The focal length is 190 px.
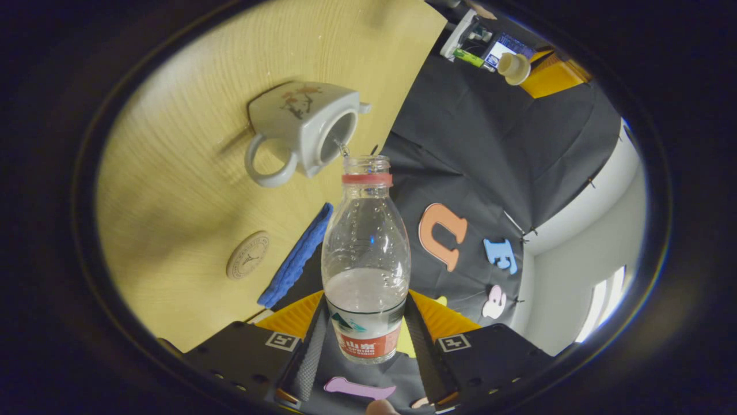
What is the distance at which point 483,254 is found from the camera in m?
0.88

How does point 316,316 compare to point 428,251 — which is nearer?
point 316,316

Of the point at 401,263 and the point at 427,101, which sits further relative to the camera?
the point at 427,101

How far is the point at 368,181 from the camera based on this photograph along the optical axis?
105mm

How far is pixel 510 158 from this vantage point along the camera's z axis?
739 mm

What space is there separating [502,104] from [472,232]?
0.93 metres

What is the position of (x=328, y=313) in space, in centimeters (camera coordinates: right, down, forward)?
(-3.2, 8.9, 11.9)

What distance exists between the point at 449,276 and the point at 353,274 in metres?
0.80

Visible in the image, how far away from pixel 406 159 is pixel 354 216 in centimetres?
94.3

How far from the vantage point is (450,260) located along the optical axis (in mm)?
777

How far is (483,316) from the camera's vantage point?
0.70m

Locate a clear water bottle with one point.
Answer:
(366, 253)

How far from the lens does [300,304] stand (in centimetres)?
10.7

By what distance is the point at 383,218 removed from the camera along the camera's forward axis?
0.347 feet

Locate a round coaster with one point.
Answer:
[247,255]

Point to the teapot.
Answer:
(299, 124)

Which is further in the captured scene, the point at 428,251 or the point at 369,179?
the point at 428,251

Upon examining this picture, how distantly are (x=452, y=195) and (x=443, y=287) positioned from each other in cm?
56.9

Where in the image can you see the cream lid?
(511, 67)

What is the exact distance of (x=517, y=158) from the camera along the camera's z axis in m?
0.74

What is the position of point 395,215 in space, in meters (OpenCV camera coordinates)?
(0.016, 0.003, 0.112)
